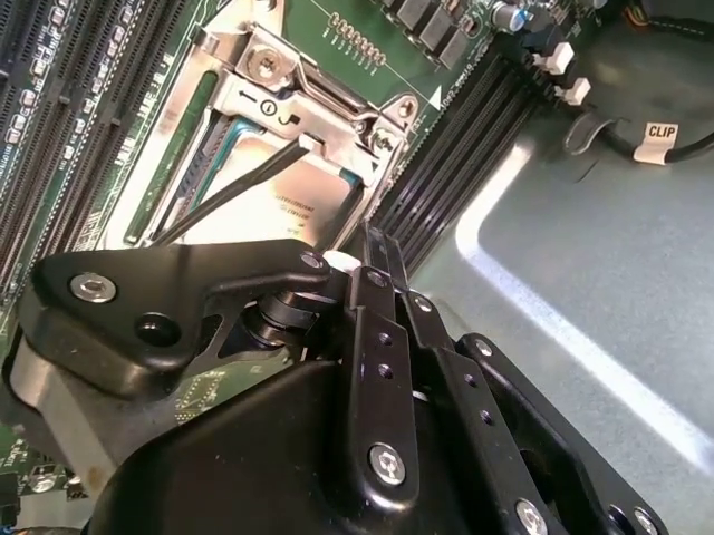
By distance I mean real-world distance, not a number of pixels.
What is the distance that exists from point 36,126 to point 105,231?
30 mm

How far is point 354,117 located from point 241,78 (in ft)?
0.12

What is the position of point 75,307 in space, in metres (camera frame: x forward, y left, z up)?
(0.064, 0.041, -0.006)

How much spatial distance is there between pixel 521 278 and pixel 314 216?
90mm

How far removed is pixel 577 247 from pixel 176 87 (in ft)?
0.47

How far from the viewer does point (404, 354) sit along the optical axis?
0.298 feet

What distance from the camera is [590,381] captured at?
15.1 centimetres

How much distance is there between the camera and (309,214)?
0.14 m

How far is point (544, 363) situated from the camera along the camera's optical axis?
162 millimetres

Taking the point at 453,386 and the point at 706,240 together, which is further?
the point at 706,240

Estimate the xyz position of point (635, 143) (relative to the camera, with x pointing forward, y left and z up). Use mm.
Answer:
(156, -100, 44)

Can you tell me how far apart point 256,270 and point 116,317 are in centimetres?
3.3

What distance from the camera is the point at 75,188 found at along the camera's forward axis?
10.5 centimetres

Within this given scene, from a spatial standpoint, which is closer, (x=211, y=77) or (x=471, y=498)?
(x=471, y=498)

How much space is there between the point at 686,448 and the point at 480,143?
0.12 metres

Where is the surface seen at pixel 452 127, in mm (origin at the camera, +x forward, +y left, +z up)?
(153, -33, 48)

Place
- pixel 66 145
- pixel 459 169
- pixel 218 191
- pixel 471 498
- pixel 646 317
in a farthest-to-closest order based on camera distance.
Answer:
1. pixel 459 169
2. pixel 646 317
3. pixel 218 191
4. pixel 66 145
5. pixel 471 498

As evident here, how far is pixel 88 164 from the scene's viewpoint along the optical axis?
103 mm

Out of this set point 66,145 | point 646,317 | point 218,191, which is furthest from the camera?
point 646,317

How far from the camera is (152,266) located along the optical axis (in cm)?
8.0

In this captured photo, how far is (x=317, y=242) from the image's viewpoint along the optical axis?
0.15 meters

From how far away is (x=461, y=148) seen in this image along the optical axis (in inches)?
6.40

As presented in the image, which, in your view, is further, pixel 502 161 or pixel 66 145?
pixel 502 161
